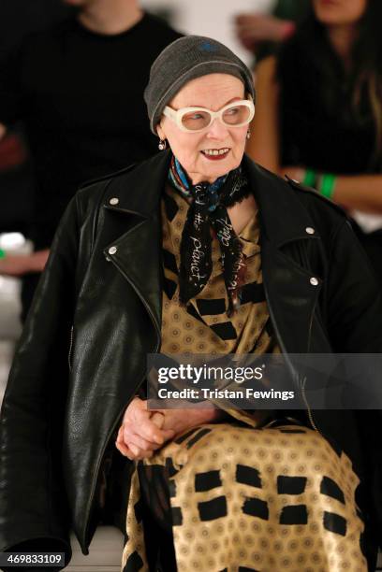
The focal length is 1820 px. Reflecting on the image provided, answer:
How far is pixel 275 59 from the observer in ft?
20.6

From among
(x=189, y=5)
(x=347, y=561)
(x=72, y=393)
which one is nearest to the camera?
(x=347, y=561)

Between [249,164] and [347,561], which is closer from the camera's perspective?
[347,561]

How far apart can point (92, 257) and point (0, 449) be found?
534 mm

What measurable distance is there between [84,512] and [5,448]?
29cm

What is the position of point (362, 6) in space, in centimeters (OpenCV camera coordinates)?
(59, -97, 625)

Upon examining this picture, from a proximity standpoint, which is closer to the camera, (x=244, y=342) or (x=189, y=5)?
(x=244, y=342)

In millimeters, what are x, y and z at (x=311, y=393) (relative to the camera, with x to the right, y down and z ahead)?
(293, 263, 4418)

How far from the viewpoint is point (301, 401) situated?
4363 millimetres

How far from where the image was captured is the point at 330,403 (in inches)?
178

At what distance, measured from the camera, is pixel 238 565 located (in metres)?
3.87

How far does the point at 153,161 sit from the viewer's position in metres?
4.84

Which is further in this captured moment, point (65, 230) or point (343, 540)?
point (65, 230)

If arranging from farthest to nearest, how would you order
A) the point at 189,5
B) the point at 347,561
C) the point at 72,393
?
1. the point at 189,5
2. the point at 72,393
3. the point at 347,561

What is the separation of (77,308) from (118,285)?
13cm

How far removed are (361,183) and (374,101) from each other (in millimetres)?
292

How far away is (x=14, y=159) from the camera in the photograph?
6.41m

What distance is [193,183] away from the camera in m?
4.59

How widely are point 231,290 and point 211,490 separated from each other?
71 centimetres

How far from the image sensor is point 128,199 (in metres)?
4.66

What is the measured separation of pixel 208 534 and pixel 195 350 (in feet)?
2.32

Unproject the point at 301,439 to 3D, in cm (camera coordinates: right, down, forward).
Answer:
(24, 34, 402)

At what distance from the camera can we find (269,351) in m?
4.49
